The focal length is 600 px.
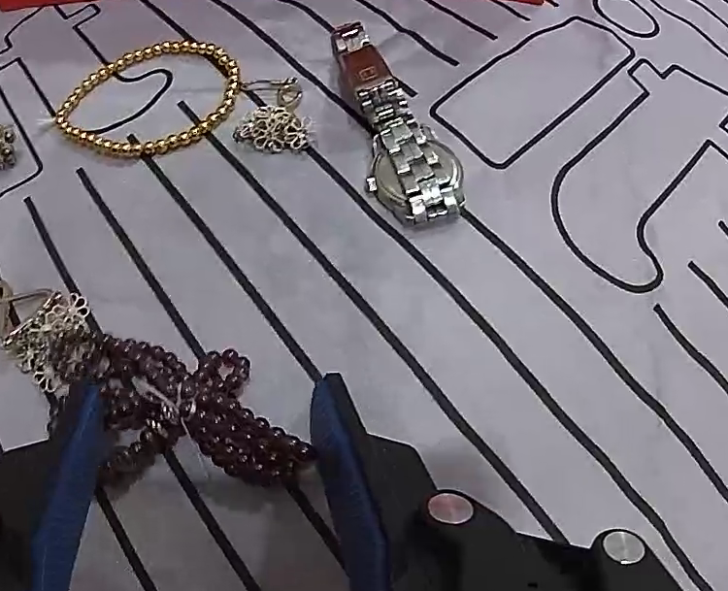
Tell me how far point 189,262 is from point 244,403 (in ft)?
0.131

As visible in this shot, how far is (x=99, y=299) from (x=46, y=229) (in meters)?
0.031

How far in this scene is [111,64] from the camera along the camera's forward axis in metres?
0.177

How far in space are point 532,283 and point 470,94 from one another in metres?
0.062

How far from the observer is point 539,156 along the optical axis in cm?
15.9

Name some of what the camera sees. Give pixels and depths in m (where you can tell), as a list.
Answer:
- silver filigree earring (277, 126): 0.163 m
- coiled bracelet (207, 412)
- silver metal-link wristwatch (406, 150): 0.153 m
- gold bead bracelet (153, 112)

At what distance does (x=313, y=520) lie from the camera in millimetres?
118

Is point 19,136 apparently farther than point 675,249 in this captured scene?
Yes

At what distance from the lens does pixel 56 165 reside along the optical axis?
0.162 m

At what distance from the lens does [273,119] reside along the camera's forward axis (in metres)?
0.164

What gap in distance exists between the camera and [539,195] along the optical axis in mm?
153

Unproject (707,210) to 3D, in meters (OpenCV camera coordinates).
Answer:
(0.099, -0.021, 0.150)

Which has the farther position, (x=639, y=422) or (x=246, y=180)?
(x=246, y=180)

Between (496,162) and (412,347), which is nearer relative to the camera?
(412,347)

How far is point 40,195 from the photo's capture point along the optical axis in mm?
157

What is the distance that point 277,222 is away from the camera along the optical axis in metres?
0.151

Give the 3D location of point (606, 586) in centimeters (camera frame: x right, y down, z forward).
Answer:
(3.6, 4.0, 7.2)

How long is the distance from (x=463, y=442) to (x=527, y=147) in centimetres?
8.3
